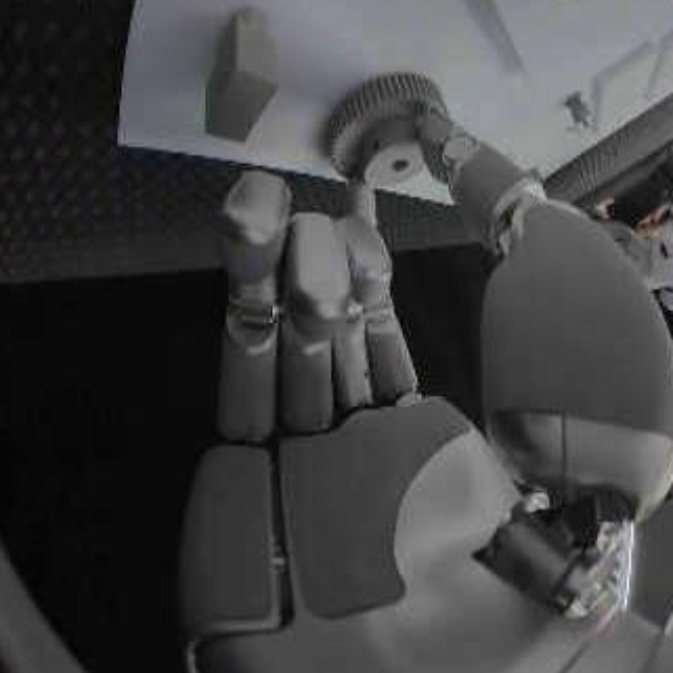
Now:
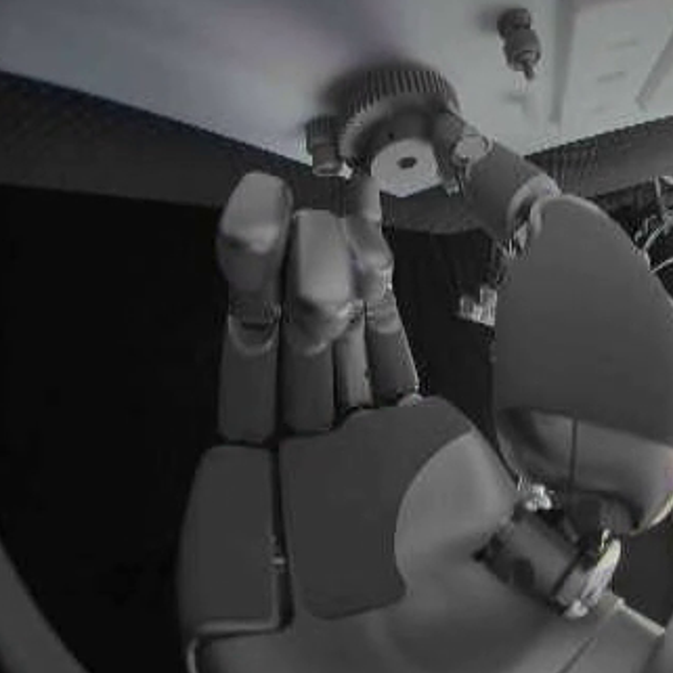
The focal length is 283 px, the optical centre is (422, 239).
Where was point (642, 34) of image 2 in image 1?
[635, 79]
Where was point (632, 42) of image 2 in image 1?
[630, 84]
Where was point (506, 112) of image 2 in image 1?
[565, 139]
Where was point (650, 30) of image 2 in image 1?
[639, 75]
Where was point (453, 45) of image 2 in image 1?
[543, 120]
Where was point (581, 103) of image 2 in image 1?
[608, 119]
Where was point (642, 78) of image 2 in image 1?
[641, 92]
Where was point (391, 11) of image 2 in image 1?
[520, 117]
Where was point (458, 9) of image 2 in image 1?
[548, 106]
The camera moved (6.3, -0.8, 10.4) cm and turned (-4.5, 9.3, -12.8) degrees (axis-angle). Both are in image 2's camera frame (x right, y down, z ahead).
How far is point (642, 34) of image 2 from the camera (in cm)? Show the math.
In image 1: (635, 79)
Lens distortion: too large to triangulate
Estimated depth ≈ 8.8 cm
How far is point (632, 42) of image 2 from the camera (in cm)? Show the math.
In image 1: (630, 84)
Lens distortion: too large to triangulate
Estimated depth ≈ 9.4 cm
